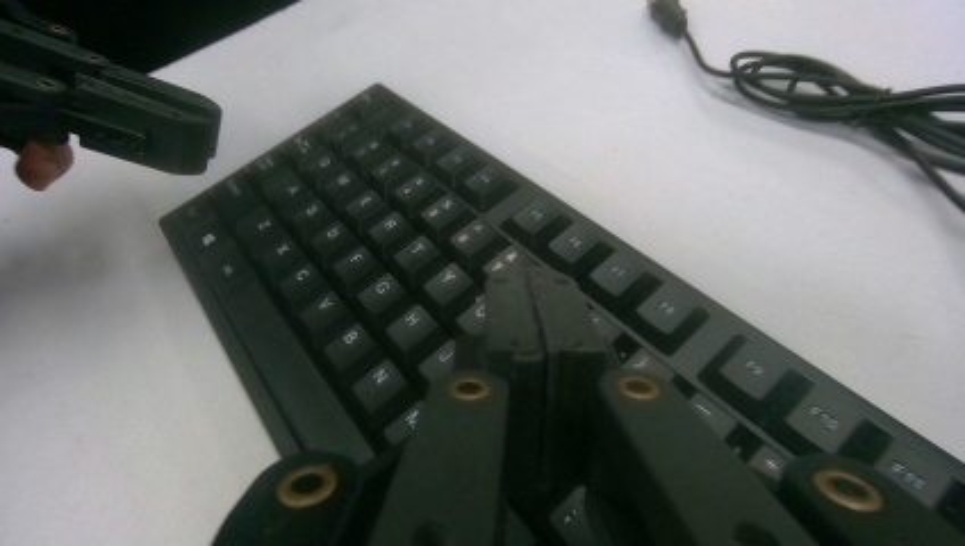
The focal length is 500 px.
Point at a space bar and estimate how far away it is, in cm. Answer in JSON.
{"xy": [317, 417], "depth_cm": 14.9}
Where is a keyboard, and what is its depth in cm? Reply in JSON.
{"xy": [340, 246], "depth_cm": 18.7}
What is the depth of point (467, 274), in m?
0.17
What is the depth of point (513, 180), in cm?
19.2
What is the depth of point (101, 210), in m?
0.26
